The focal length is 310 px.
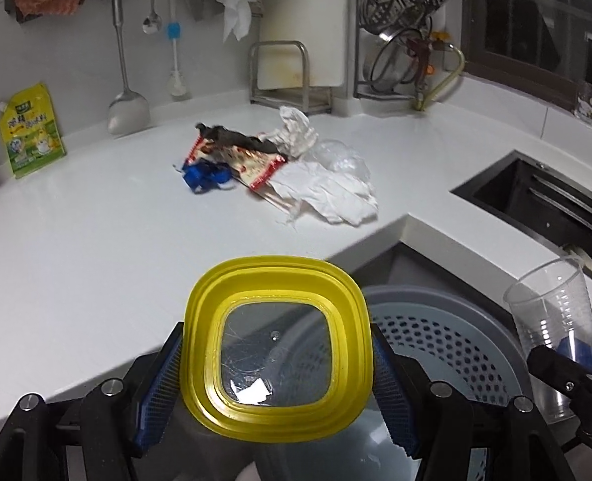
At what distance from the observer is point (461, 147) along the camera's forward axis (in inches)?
20.80

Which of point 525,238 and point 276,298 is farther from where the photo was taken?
point 525,238

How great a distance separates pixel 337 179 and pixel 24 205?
450 mm

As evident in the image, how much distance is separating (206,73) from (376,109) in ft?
1.39

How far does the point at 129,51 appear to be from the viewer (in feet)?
1.62

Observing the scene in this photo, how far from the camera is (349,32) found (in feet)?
1.63

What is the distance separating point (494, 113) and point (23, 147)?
1106mm

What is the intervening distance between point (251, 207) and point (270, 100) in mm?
497

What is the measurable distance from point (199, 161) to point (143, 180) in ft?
0.34

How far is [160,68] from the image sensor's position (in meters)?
0.57

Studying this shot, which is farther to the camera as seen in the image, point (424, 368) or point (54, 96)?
point (54, 96)

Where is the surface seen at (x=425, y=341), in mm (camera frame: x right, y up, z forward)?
(156, -119, 329)

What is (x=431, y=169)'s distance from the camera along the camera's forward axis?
1.343 feet

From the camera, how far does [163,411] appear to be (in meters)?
0.07

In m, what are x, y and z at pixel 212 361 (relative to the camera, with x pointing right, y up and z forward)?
(-0.031, -0.045, 0.106)

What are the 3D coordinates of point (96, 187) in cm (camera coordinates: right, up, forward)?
(-27.4, 7.7, 35.6)

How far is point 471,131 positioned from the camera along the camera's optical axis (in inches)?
26.02

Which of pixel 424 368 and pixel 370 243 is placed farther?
pixel 424 368

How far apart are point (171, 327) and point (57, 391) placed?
0.300 ft

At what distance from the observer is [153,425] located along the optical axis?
0.07m

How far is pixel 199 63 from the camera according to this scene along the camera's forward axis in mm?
620

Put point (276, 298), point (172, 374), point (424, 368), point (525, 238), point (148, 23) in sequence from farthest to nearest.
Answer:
point (148, 23) > point (424, 368) > point (525, 238) > point (276, 298) > point (172, 374)

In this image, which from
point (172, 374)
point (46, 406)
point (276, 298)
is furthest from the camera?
point (276, 298)
